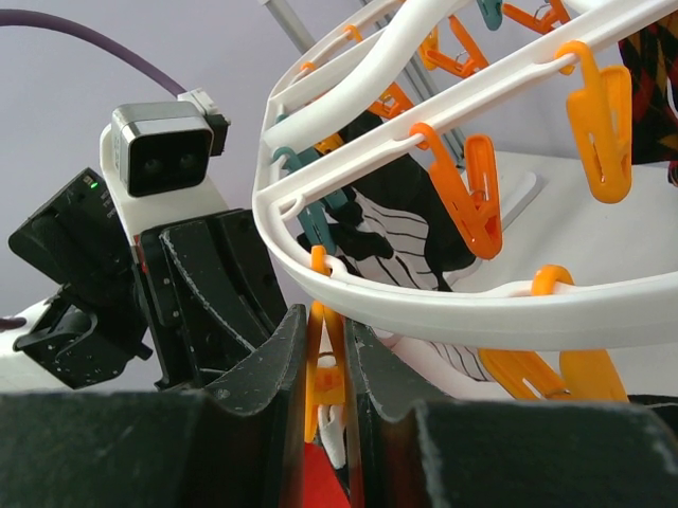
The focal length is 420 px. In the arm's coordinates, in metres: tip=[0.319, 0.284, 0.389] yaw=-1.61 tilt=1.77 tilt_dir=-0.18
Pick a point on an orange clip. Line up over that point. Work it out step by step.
Orange clip: pixel (599, 108)
Spot straight below the gripper: (334, 318)
Offset right in the picture: about 0.118 m
Offset up in the picture: about 0.054 m
Picture right, in the arm's axes = (cos(yaw), sin(yaw)) = (cos(-1.61), sin(-1.61)) = (-0.039, -0.999)
Picture up, in the arm's axes = (-sin(yaw), cos(yaw)) = (0.999, -0.039)
Move = offset right * picture right + offset up * picture up = 0.118 * (-0.039, -0.999) + 0.054 * (0.999, -0.039) = (0.049, -0.120) m
Goal = tip + move = (0.319, 0.284) + (0.049, -0.120) = (0.368, 0.164) m
Length of the move = sqrt(0.049^2 + (-0.120)^2) = 0.130 m
Already lined up (within 0.02 m)? 0.130 >= 0.02, so no
